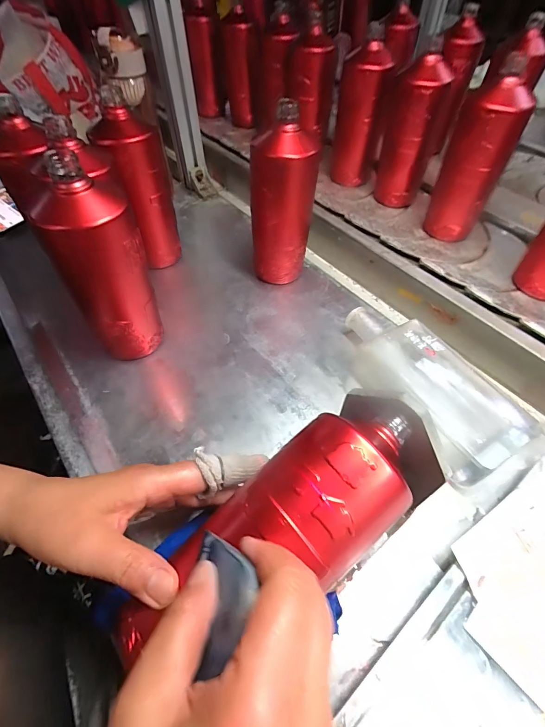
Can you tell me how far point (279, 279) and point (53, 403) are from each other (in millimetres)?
348

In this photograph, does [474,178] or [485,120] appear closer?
[485,120]

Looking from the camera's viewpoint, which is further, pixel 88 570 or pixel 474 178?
pixel 474 178

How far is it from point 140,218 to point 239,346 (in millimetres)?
237

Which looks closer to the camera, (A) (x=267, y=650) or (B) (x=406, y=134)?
(A) (x=267, y=650)

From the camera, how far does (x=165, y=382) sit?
1.361 feet

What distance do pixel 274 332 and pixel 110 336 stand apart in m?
0.205

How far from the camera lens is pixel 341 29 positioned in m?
1.916

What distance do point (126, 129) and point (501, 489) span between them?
2.039ft

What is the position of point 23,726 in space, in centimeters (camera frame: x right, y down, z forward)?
(-14.1, 20.5, 19.4)

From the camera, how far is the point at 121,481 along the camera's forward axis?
8.87 inches

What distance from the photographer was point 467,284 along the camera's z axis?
0.504 meters

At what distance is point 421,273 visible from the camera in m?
0.509

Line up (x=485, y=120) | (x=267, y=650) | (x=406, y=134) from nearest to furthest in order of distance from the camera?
(x=267, y=650)
(x=485, y=120)
(x=406, y=134)

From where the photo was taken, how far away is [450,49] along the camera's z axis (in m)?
0.693

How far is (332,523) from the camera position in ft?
0.642

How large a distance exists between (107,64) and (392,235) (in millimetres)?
611

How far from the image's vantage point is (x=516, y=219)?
61.5 centimetres

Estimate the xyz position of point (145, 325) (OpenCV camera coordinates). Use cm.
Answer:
(-15.0, -4.5, 40.7)

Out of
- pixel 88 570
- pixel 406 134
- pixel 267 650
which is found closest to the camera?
pixel 267 650

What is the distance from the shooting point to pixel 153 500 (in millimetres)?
228

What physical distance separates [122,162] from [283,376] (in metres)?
0.340

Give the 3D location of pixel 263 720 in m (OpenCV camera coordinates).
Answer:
(-0.003, 0.110, 0.106)
